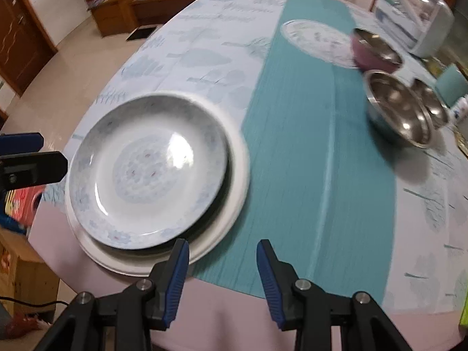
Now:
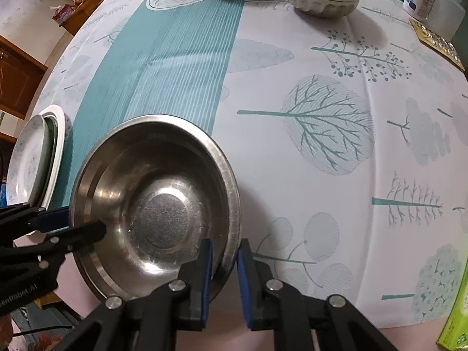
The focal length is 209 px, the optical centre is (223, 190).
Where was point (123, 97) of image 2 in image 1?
[320, 137]
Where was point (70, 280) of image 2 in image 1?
[241, 334]
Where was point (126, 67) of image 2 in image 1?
[308, 103]
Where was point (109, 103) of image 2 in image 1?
[302, 134]
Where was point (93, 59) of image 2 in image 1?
[239, 64]
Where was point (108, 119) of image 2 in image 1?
[309, 154]
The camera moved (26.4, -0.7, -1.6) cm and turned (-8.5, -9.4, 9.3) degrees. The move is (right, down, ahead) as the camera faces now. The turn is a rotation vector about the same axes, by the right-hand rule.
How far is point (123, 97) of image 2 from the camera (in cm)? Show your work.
In image 1: (320, 137)
Lens distortion: too large to triangulate
Depth ≈ 21.5 cm
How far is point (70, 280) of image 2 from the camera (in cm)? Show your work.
In image 1: (241, 334)
Lens distortion: too large to triangulate
Depth ≈ 19.6 cm
